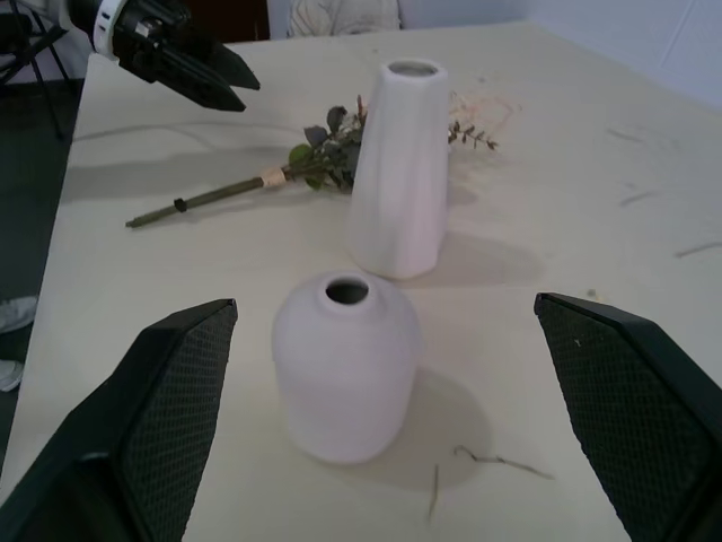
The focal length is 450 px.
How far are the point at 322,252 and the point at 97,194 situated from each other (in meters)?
0.222

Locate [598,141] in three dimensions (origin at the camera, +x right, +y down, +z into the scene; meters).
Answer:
(0.284, -0.149, 0.514)

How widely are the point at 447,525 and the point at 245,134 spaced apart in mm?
424

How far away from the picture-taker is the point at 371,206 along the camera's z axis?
1.013ft

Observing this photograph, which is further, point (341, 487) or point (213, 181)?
point (213, 181)

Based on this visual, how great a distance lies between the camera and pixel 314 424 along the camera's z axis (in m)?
0.216

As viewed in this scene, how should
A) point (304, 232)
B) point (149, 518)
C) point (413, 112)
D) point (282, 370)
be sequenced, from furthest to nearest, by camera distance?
point (304, 232)
point (413, 112)
point (282, 370)
point (149, 518)

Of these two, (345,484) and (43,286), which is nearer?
(345,484)

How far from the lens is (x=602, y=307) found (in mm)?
86

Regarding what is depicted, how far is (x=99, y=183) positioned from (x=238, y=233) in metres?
0.160

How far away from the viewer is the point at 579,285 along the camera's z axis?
34.1 centimetres

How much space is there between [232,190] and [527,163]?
11.92 inches

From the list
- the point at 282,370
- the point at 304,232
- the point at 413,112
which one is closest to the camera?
the point at 282,370

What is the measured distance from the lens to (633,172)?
0.468 metres

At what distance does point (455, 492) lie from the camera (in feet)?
0.734

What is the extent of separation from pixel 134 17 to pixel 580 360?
0.372 metres

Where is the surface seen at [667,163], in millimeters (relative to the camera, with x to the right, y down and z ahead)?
(344, -118, 485)

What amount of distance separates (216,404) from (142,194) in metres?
0.371

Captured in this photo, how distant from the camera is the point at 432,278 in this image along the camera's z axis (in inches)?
13.52

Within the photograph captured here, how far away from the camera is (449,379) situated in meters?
0.272

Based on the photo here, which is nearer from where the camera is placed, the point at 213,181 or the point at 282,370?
the point at 282,370

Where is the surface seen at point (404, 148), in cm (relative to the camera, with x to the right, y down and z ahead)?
(3.1, -7.6, 27.9)

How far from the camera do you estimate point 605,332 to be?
0.252 ft
